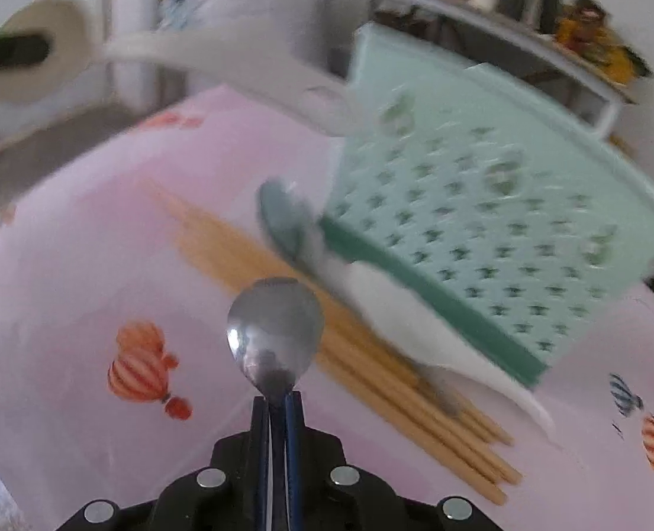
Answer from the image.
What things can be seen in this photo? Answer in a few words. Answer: Spoons, wooden sticks, green basket, patterned cloth, gripper
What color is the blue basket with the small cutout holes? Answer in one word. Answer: Green
Let me know the depth of the point @ 296,224. Answer: The point @ 296,224 sits about 237mm away.
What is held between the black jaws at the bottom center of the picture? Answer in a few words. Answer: A metal spoon
What's the distance to the white utensil @ 427,330 from the camera position? Answer: It's 207mm away.
